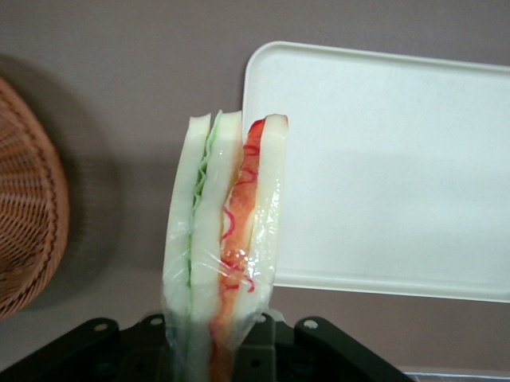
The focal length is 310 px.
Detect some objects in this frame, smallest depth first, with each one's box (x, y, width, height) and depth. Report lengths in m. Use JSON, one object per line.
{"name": "brown wicker basket", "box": [0, 78, 69, 240], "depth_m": 0.339}
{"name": "white tray", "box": [243, 42, 267, 260], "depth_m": 0.352}

